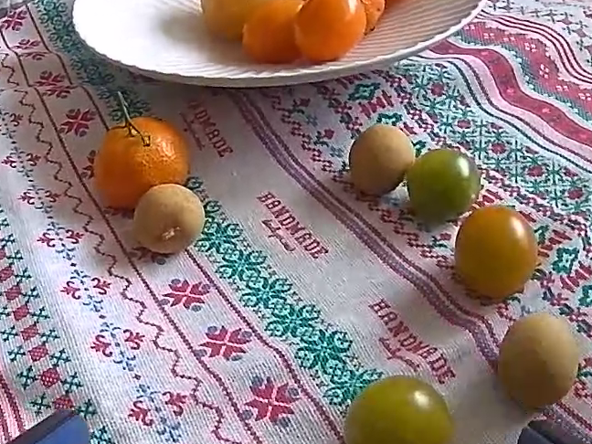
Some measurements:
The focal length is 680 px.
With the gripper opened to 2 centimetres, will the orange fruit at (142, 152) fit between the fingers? nope
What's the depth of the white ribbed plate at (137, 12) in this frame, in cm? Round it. 34
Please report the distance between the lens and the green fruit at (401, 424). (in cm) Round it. 17
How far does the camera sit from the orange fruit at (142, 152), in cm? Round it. 25
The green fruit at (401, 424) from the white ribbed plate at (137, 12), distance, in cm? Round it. 27
